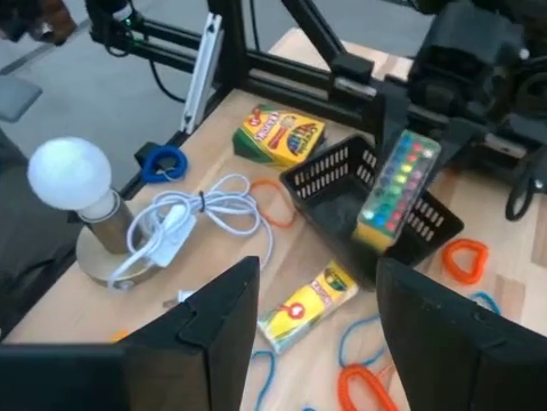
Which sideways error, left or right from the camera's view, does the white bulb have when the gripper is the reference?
left

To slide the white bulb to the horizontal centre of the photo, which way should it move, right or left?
right

